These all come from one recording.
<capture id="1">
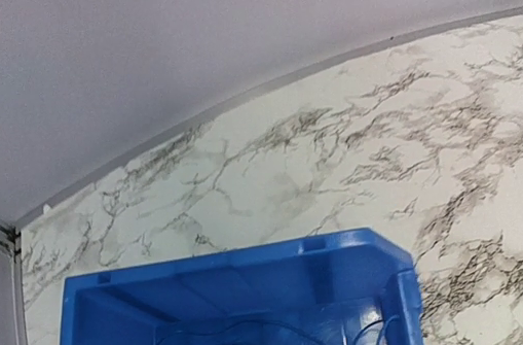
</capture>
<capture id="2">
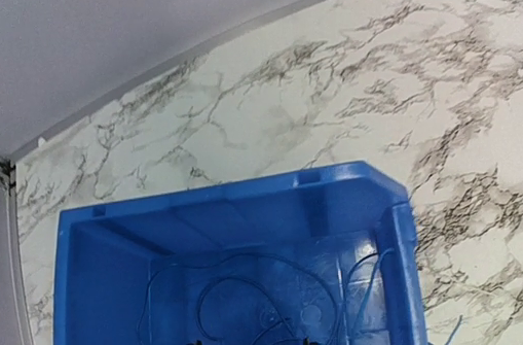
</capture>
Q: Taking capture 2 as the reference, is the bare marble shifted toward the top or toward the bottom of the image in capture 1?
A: toward the bottom
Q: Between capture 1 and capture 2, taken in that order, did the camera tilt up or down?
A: down
